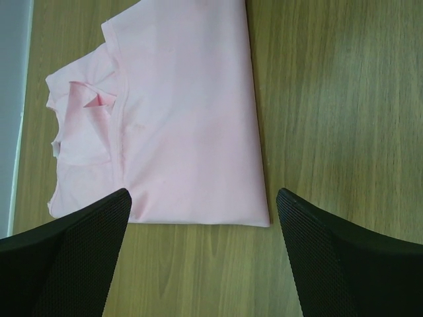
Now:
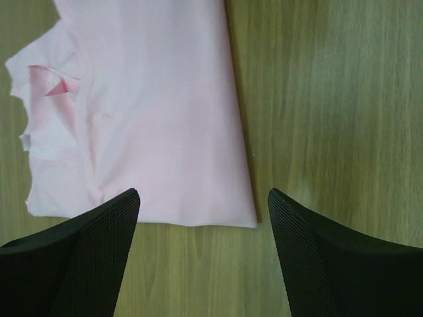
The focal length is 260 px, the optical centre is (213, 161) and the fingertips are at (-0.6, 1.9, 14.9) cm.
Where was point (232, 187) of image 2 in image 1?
[248, 190]
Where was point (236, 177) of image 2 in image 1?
[253, 181]
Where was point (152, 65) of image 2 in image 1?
[183, 84]
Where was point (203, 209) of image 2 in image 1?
[219, 210]
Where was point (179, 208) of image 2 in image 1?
[199, 208]
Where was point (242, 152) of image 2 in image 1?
[259, 160]
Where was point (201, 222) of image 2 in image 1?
[218, 221]
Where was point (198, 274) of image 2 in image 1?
[212, 272]
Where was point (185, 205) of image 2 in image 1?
[205, 206]
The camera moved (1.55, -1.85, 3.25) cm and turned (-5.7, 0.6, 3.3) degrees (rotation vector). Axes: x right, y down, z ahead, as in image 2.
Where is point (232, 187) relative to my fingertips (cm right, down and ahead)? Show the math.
In image 1: (248, 190)
Lens distortion: small
With the camera's turn undone = (248, 190) rotated by (5.7, -0.6, -3.3) degrees = (246, 162)
Parallax in y = 162 - 187 = -25 px
Pixels from centre = 162 - 161 = 1 px
Depth = (focal length × move down - pixels from centre × move ahead) / parallax = (260 × (-1.85) - 1 × 3.25) / (-25) = (-481 - 3.25) / (-25) = -484.25 / (-25) = 19.4 cm
Right of the camera = (x - centre x) × depth / focal length = (232 - 213) × 19.4 / 260 = 1.4 cm
Down from the camera = (y - centre y) × depth / focal length = (187 - 161) × 19.4 / 260 = 1.9 cm
From the fingertips = (right, down, depth) - fingertips = (1.4, 1.9, 19.4) - (-0.6, 1.9, 14.9) = (2.0, 0.0, 4.5) cm
Between the fingers? no
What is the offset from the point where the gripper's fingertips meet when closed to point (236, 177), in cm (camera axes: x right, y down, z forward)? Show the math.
In image 1: (253, 181)
Lens distortion: small
With the camera's turn undone = (253, 181) rotated by (5.7, -0.6, -3.3) degrees = (250, 153)
Parallax in y = 153 - 177 = -24 px
Pixels from centre = 153 - 161 = -8 px
Depth = (focal length × move down - pixels from centre × move ahead) / parallax = (260 × (-1.85) - (-8) × 3.25) / (-24) = (-481 - (-26)) / (-24) = -455 / (-24) = 19.0 cm
Right of the camera = (x - centre x) × depth / focal length = (236 - 213) × 19.0 / 260 = 1.7 cm
Down from the camera = (y - centre y) × depth / focal length = (177 - 161) × 19.0 / 260 = 1.2 cm
From the fingertips = (right, down, depth) - fingertips = (1.7, 1.2, 19.0) - (-0.6, 1.9, 14.9) = (2.3, -0.7, 4.1) cm
Between the fingers? no
